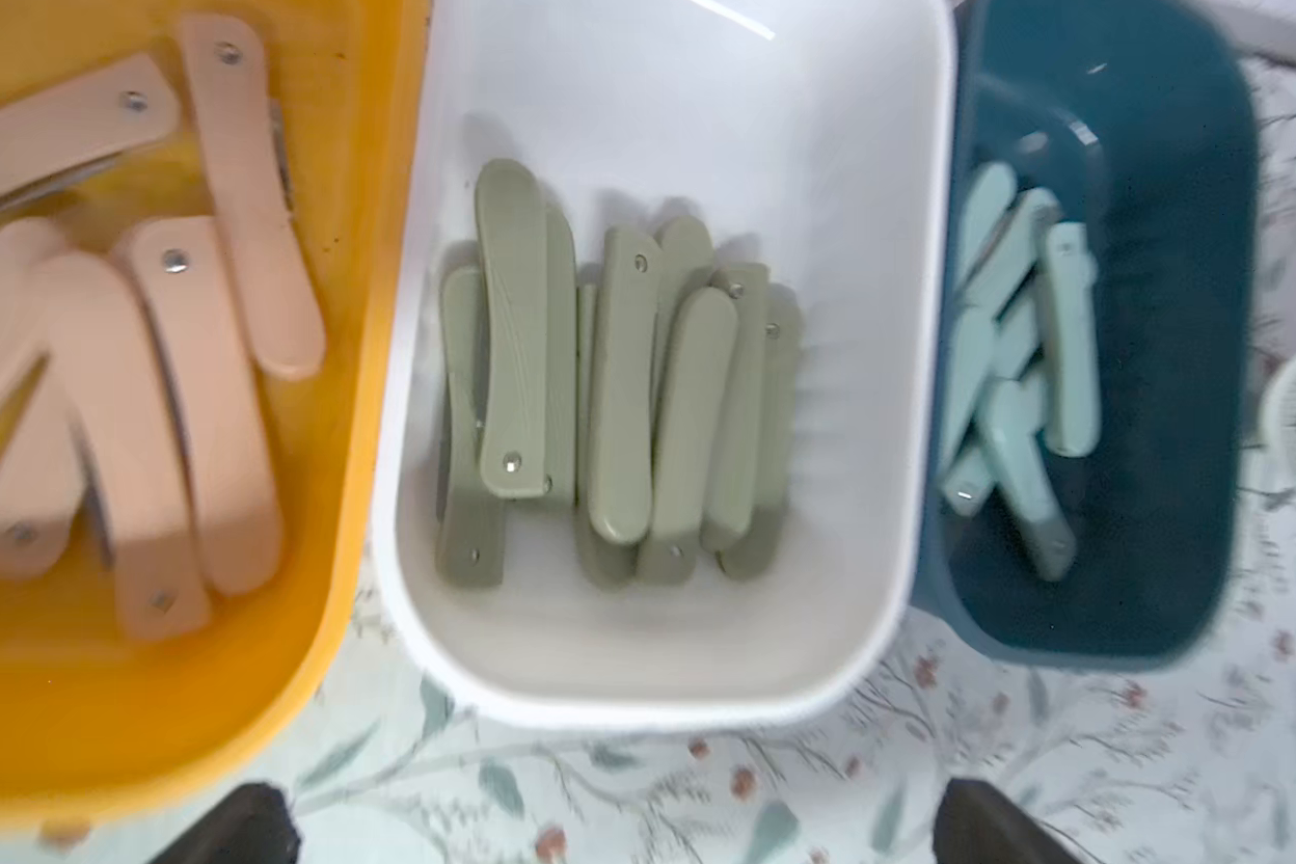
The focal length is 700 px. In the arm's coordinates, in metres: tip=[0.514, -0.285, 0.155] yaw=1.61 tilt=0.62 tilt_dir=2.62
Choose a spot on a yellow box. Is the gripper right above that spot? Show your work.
Yellow box: pixel (6, 755)
Where the gripper would land: (483, 618)
Gap right in the image ≈ -0.105 m
Gap up in the image ≈ -0.012 m
Image right, in the arm's axes = (cos(yaw), sin(yaw)) = (cos(1.61), sin(1.61)) = (-0.039, 0.999)
Image up, in the arm's axes = (-sin(yaw), cos(yaw)) = (-0.999, -0.039)
Move = gap right × image right + gap up × image up = -0.105 × (-0.039, 0.999) + (-0.012) × (-0.999, -0.039) = (0.016, -0.104) m
Goal = tip + move = (0.514, -0.285) + (0.016, -0.104) = (0.530, -0.389) m
Distance to move = √(0.016² + (-0.104)²) = 0.105 m
Lined up (within 0.02 m)? 0.105 ≥ 0.02, so no
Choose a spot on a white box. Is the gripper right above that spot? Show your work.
White box: pixel (686, 23)
Where the gripper would land: (483, 618)
Gap right in the image ≈ 0.068 m
Gap up in the image ≈ 0.188 m
Image right, in the arm's axes = (cos(yaw), sin(yaw)) = (cos(1.61), sin(1.61)) = (-0.039, 0.999)
Image up, in the arm's axes = (-sin(yaw), cos(yaw)) = (-0.999, -0.039)
Move = gap right × image right + gap up × image up = 0.068 × (-0.039, 0.999) + 0.188 × (-0.999, -0.039) = (-0.190, 0.061) m
Goal = tip + move = (0.514, -0.285) + (-0.190, 0.061) = (0.324, -0.224) m
Distance to move = √((-0.190)² + 0.061²) = 0.200 m
Lined up (within 0.02 m)? 0.200 ≥ 0.02, so no
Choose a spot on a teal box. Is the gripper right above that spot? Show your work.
Teal box: pixel (1117, 563)
Where the gripper would land: (483, 618)
Gap right in the image ≈ 0.278 m
Gap up in the image ≈ 0.002 m
Image right, in the arm's axes = (cos(yaw), sin(yaw)) = (cos(1.61), sin(1.61)) = (-0.039, 0.999)
Image up, in the arm's axes = (-sin(yaw), cos(yaw)) = (-0.999, -0.039)
Move = gap right × image right + gap up × image up = 0.278 × (-0.039, 0.999) + 0.002 × (-0.999, -0.039) = (-0.013, 0.278) m
Goal = tip + move = (0.514, -0.285) + (-0.013, 0.278) = (0.501, -0.007) m
Distance to move = √((-0.013)² + 0.278²) = 0.278 m
Lined up (within 0.02 m)? 0.278 ≥ 0.02, so no
